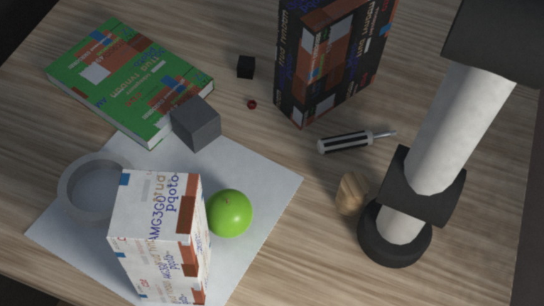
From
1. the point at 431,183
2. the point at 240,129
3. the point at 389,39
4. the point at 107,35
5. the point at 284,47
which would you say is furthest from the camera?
the point at 389,39

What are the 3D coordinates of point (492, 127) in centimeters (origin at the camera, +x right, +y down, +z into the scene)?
(32.1, -3.7, 76.8)

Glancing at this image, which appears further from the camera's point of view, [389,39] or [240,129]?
[389,39]

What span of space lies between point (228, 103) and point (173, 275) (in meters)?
0.315

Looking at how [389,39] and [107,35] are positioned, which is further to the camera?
[389,39]

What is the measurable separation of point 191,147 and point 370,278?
28.8 cm

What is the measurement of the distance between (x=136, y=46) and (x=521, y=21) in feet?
1.900

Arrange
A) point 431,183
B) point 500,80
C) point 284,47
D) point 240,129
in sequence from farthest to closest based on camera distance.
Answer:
point 240,129, point 284,47, point 431,183, point 500,80

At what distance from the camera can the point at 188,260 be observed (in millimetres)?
490

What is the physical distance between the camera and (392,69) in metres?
0.820

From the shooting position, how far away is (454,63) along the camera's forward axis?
41.0 centimetres

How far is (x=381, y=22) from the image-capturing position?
679 mm

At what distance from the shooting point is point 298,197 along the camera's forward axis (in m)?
0.695

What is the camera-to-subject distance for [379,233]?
2.083 ft

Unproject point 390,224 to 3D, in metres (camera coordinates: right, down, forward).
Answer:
(0.134, 0.081, 0.600)

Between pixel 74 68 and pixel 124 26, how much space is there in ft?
0.344

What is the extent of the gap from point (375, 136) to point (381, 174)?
55 mm

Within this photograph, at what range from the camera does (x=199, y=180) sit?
49.3 cm

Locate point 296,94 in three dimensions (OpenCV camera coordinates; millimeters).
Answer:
(33, -77, 700)

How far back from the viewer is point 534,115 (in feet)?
2.567

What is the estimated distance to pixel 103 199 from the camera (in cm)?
68.0

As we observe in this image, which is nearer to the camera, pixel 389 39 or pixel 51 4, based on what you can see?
pixel 389 39

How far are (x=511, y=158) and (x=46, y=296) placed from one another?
1.230 m
